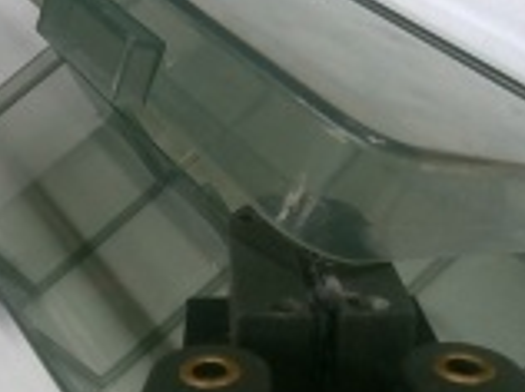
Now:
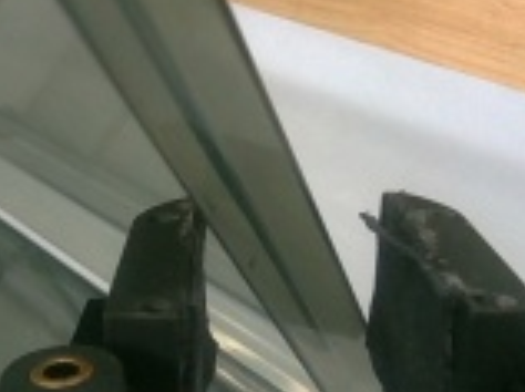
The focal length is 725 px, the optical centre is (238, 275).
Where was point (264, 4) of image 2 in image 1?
out of view
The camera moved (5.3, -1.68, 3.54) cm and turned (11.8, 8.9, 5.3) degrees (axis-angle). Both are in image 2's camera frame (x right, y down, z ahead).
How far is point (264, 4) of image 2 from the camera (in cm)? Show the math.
In image 1: out of view, so can't triangulate
Depth by eye ≈ 34.6 cm
